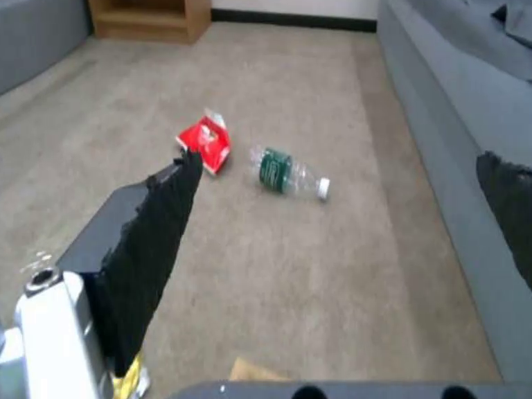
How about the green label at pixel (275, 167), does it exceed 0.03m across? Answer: Yep
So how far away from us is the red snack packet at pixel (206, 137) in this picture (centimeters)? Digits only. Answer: 78.9
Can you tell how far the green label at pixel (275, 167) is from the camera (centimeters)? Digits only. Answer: 70.2
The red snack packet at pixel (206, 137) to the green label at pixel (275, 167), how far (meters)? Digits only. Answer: 0.200
